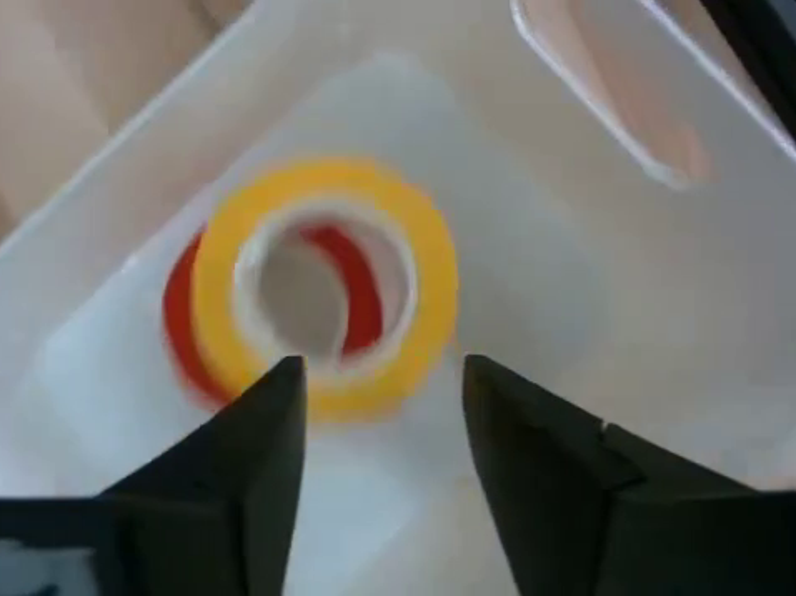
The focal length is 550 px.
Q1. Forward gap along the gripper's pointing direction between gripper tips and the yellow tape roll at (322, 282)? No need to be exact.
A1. approx. 7 centimeters

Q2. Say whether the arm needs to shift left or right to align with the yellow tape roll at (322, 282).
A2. left

